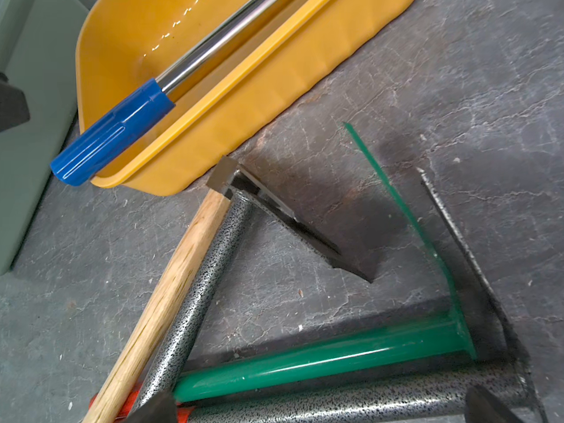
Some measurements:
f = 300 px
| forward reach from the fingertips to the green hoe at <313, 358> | 0.083 m |
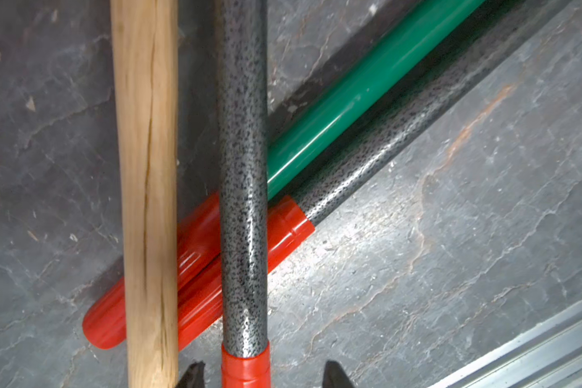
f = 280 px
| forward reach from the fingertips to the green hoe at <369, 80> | 0.092 m |
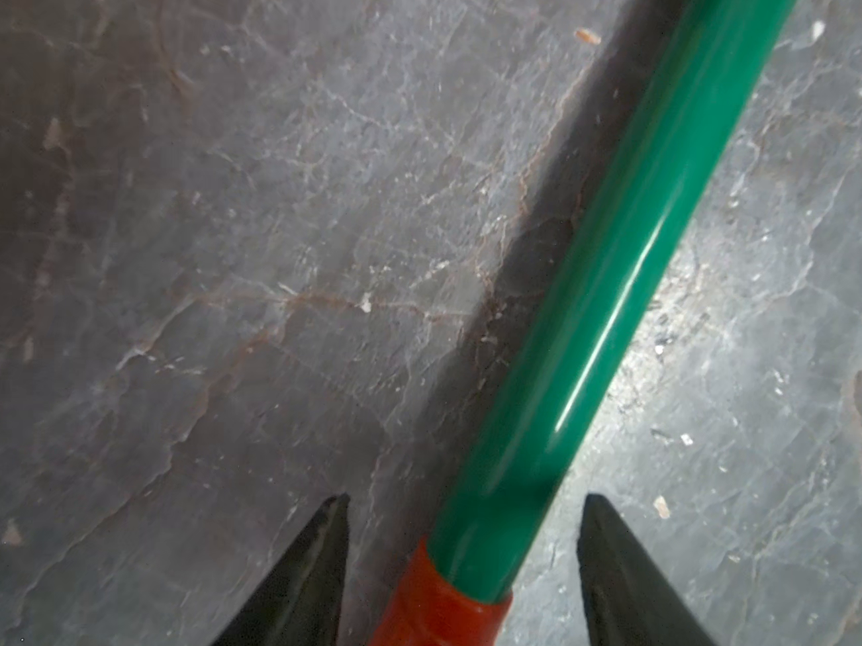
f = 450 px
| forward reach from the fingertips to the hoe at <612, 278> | 0.025 m |
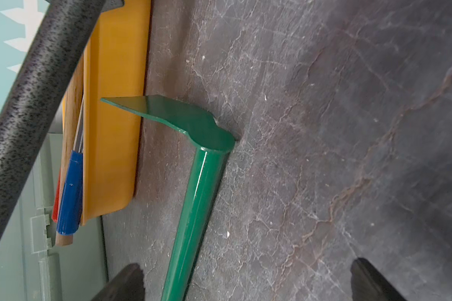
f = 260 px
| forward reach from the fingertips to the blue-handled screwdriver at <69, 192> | 0.214 m |
